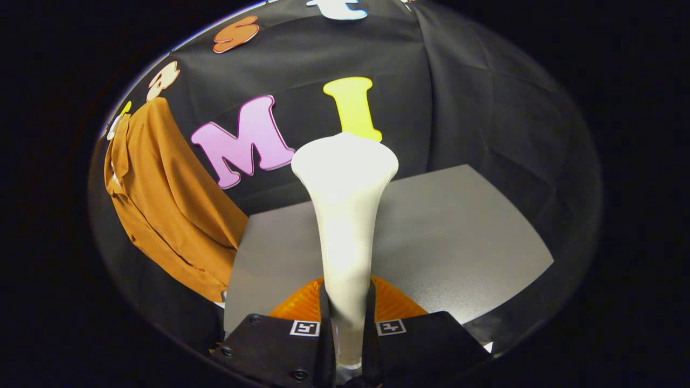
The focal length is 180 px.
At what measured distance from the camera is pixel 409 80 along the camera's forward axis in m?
0.47

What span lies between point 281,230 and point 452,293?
11.63 inches

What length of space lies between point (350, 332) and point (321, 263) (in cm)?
14.4

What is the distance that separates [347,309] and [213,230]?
28.7 centimetres

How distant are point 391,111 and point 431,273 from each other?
1.971 feet

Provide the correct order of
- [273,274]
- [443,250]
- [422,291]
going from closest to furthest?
1. [422,291]
2. [443,250]
3. [273,274]

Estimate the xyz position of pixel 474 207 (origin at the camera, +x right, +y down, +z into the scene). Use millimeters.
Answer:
(205, 11, 238)

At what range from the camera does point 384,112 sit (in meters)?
0.55

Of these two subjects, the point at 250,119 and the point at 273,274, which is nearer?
the point at 273,274

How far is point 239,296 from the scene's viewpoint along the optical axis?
0.20 meters

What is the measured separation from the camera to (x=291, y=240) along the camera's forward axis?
28.1 centimetres

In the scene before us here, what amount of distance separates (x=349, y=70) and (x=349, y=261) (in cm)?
62.1

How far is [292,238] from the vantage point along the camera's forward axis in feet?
0.93

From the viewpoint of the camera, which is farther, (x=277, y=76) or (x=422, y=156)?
(x=422, y=156)

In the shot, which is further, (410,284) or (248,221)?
(248,221)

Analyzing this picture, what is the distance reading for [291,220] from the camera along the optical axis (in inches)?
12.62

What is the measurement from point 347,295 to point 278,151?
61.3 cm

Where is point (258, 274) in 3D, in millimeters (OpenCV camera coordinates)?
(-148, 136, 236)

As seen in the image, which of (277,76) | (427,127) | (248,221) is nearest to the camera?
(248,221)

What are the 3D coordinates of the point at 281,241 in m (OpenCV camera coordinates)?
(-0.119, 0.081, 0.283)

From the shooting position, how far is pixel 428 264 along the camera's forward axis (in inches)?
7.70

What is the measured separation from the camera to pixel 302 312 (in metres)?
0.08

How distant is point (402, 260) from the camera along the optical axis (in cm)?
21.1
